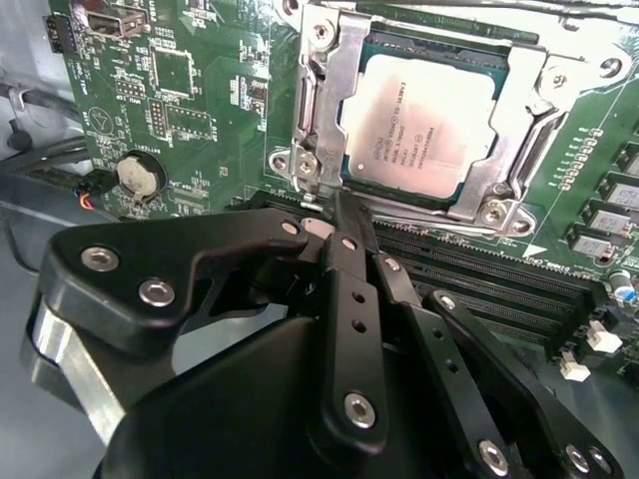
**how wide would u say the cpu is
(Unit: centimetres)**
4.7

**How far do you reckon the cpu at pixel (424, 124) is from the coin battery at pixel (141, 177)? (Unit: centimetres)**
12.6

